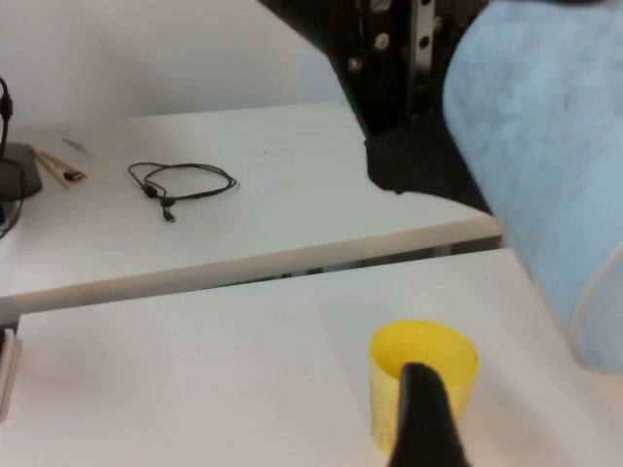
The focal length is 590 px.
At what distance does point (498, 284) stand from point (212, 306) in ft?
1.056

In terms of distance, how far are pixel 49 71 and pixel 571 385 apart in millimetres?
1148

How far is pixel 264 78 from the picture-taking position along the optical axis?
1392 mm

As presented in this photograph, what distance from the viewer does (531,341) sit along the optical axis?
1.901 feet

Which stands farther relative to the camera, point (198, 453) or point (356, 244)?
point (356, 244)

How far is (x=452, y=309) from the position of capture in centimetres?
62.4

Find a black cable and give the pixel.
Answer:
(180, 180)

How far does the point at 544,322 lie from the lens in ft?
2.002

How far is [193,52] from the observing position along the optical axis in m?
1.307

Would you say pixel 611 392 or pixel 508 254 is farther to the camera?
pixel 508 254

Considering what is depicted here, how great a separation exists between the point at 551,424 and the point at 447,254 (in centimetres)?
39.5

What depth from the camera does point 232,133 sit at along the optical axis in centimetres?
113.4

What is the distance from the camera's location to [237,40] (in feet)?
4.347

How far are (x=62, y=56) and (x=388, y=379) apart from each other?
43.68 inches

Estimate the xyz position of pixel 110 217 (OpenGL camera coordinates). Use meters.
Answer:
(-0.271, 0.039, -0.808)

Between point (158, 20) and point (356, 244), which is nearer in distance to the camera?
point (356, 244)

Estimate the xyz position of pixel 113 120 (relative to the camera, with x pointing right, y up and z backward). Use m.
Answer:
(-0.392, 0.252, -1.188)

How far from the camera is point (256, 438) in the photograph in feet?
1.507
